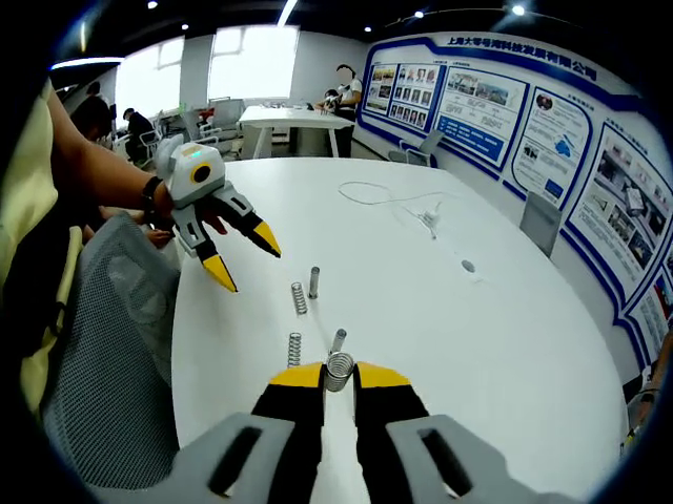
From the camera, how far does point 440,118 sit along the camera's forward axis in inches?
86.87

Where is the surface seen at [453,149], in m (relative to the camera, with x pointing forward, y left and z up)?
(2.177, -1.360, 1.321)

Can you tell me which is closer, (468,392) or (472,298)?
(468,392)

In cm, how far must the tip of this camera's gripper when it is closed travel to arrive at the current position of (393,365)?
18.3

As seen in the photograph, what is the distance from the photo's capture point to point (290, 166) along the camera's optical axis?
0.74m

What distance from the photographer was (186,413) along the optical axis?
169 millimetres

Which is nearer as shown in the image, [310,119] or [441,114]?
[310,119]

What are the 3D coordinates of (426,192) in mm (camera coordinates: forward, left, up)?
(767, -324, 252)

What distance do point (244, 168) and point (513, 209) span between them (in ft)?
7.38

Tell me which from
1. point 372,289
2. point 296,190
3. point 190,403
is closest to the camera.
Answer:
point 190,403

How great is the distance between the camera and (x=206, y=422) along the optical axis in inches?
6.68

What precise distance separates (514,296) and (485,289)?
0.11 meters

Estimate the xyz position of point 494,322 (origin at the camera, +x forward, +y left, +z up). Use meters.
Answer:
(0.351, -0.307, -0.127)

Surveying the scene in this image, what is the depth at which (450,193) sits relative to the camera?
2.730ft

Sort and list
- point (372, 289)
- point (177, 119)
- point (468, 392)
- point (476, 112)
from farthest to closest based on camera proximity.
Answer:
1. point (177, 119)
2. point (476, 112)
3. point (372, 289)
4. point (468, 392)

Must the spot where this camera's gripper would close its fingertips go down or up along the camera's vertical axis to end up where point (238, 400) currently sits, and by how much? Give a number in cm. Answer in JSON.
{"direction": "down", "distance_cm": 10.6}

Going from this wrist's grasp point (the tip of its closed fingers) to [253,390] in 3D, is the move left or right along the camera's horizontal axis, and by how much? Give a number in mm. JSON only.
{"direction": "left", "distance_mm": 108}

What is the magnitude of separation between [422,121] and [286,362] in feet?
10.80

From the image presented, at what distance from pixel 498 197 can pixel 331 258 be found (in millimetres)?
2221

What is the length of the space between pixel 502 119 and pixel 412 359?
2.46m

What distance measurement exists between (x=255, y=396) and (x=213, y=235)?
1.084ft

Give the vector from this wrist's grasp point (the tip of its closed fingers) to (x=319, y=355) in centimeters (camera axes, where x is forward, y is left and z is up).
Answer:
(14.6, 3.2, -6.5)

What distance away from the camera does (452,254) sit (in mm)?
493

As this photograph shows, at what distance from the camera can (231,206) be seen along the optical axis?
0.821 ft

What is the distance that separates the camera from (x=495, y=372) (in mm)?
270

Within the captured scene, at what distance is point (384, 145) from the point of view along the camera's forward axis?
11.401ft

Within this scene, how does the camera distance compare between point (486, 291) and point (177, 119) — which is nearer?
point (486, 291)
